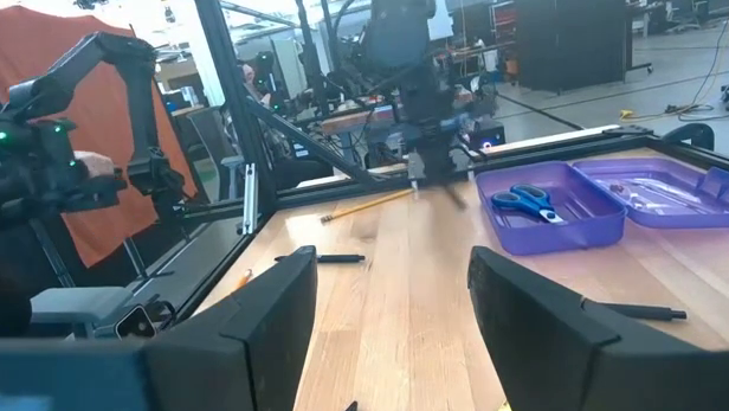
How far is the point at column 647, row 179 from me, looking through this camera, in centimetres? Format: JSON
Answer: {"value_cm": 56.2}
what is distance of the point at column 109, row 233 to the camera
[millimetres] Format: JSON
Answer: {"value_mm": 2400}
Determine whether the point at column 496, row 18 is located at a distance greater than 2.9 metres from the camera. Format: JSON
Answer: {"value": true}
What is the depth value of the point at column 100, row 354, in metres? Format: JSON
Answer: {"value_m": 0.034}
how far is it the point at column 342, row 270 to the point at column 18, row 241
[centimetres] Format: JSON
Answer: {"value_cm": 219.4}
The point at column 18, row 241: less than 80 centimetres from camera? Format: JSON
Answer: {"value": false}
